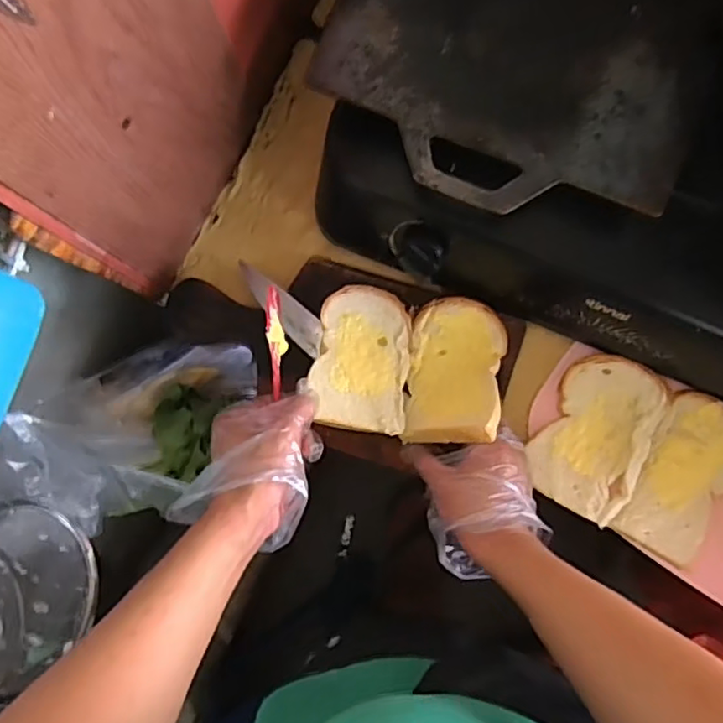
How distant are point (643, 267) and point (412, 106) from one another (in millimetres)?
265

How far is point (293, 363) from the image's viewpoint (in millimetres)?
600

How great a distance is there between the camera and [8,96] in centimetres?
33.7

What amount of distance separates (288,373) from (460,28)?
0.328m

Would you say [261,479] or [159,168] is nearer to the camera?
[261,479]

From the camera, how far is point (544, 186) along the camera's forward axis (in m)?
0.488

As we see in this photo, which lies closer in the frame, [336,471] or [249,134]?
[249,134]

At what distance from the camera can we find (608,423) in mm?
604

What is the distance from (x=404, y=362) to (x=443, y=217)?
0.139m

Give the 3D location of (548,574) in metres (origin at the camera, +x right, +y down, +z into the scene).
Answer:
(0.133, 0.152, 0.448)

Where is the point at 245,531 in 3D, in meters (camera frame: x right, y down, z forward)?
(-0.085, 0.124, 0.459)

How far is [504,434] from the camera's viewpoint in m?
0.551

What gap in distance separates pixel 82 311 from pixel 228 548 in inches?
15.70

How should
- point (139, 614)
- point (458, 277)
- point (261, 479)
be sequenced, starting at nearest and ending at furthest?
point (139, 614)
point (261, 479)
point (458, 277)

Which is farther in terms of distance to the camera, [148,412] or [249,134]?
[148,412]

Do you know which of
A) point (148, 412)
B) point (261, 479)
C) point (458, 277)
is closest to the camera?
point (261, 479)

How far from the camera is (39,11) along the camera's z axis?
33.2 centimetres

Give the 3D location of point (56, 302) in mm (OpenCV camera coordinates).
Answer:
(-320, -62, 661)

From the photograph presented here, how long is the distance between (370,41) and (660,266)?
323mm

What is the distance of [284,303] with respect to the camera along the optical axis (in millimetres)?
627

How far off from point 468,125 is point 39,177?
30.5cm

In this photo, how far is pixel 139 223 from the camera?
0.542 meters

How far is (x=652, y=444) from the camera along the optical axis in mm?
613
